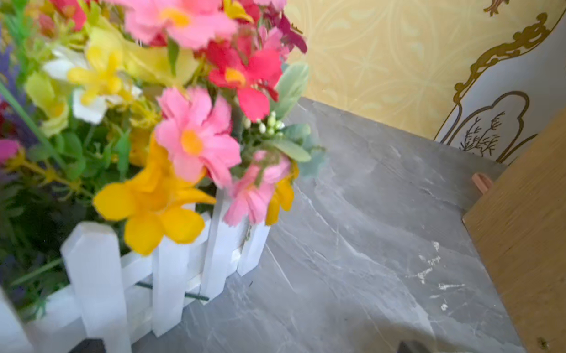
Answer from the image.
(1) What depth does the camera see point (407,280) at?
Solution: About 28.7 cm from the camera.
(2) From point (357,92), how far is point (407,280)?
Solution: 31.1 cm
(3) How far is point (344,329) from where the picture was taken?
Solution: That's 23.5 cm.
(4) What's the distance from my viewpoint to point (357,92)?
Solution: It's roughly 51.4 cm from the lens.
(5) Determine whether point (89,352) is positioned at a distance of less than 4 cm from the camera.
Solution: no
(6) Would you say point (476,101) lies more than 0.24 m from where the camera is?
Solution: yes
